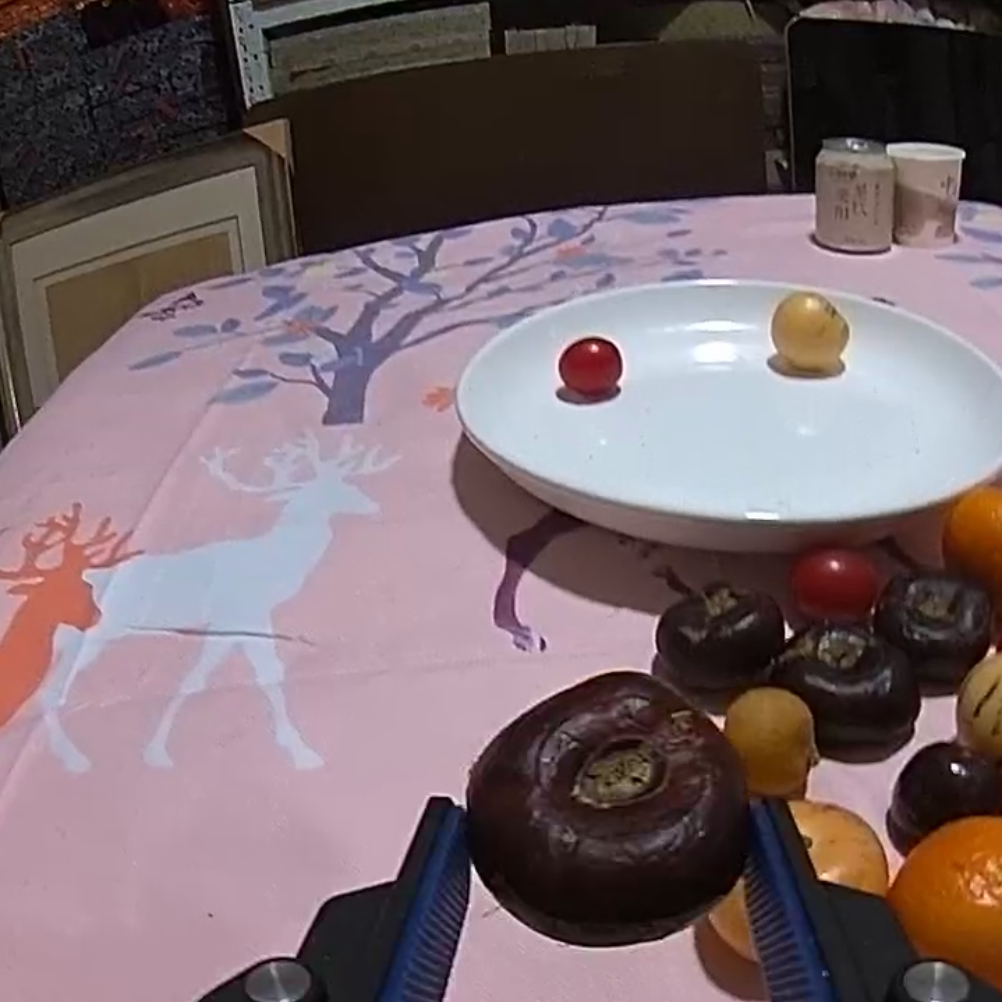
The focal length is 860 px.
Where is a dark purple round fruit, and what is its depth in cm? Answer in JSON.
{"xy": [611, 810], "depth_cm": 11.6}
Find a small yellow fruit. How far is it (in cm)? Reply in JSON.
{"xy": [808, 332], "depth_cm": 41.7}
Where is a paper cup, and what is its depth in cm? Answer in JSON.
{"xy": [927, 193], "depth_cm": 61.6}
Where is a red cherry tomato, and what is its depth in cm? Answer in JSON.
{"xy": [590, 367], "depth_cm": 41.1}
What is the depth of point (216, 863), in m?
0.22
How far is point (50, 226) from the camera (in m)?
1.22
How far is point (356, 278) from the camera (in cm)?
66.2
